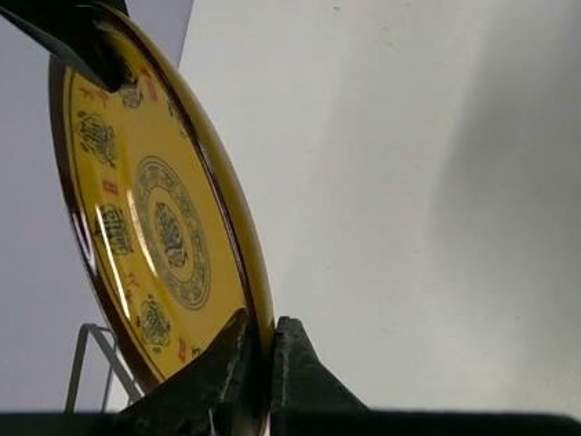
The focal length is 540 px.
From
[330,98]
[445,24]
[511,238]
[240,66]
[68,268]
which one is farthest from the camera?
[68,268]

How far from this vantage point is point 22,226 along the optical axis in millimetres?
661

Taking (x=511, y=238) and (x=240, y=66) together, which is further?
(x=240, y=66)

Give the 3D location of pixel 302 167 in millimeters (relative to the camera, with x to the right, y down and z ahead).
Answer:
(11, -42, 468)

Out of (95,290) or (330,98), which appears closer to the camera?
(95,290)

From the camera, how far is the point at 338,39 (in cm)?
45.4

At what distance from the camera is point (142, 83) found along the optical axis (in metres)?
0.166

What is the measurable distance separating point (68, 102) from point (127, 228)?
5.2 centimetres

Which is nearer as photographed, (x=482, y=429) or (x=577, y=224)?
(x=482, y=429)

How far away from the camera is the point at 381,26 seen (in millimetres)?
415

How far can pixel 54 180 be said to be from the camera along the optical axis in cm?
66.6

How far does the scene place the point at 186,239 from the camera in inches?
7.06

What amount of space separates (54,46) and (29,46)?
0.526 metres

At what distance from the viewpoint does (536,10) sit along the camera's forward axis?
12.36 inches

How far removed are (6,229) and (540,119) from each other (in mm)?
598

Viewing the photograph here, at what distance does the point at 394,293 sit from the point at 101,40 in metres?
0.262

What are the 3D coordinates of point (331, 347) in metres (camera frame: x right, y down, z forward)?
(0.032, 0.099, 0.410)

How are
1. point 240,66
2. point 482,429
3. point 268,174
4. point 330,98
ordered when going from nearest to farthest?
point 482,429 → point 330,98 → point 268,174 → point 240,66

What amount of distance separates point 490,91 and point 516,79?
17 mm

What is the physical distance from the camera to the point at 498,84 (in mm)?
327

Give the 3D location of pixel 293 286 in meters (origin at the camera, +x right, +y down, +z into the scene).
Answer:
(0.002, 0.058, 0.457)

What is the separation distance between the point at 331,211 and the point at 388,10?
154 millimetres

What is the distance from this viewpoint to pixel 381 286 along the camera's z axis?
378 millimetres
